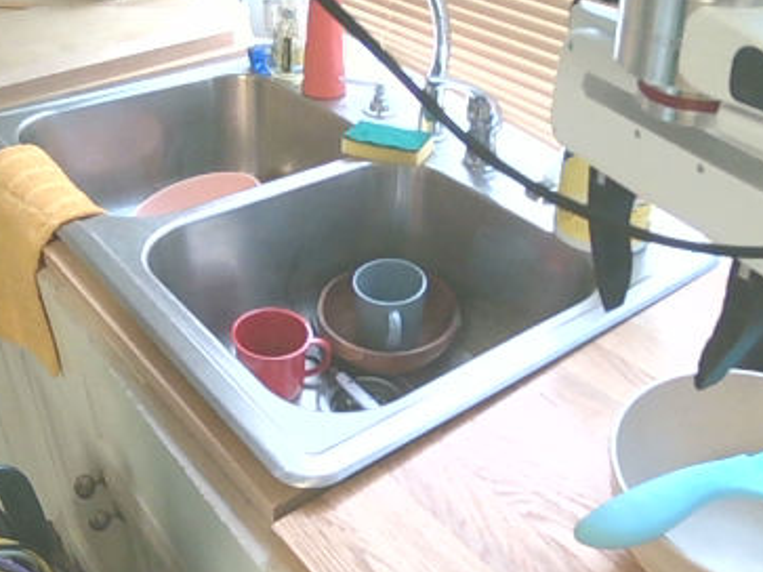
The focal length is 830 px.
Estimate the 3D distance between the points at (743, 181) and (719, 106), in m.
0.035
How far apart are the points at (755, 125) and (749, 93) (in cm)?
1.6
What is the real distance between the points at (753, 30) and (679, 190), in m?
0.099
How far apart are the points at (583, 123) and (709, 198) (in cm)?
9.8
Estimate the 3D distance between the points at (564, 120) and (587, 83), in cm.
3.2
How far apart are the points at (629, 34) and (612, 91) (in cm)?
6.7
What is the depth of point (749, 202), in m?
0.374
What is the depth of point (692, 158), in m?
0.398
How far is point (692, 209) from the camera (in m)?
0.409
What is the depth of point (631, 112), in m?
0.429
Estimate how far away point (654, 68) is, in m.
0.367
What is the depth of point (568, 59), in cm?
46.3
